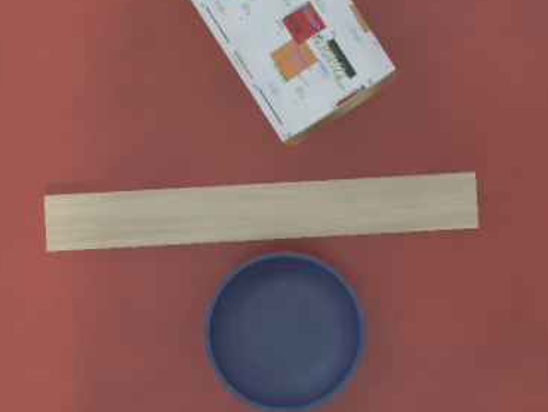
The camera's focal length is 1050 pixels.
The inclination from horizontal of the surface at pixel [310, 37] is 8°.
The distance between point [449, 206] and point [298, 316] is 11 centimeters.
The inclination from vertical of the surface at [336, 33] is 59°.
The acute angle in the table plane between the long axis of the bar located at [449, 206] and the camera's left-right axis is 3°.
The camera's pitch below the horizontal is 85°.
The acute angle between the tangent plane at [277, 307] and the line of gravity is 90°.
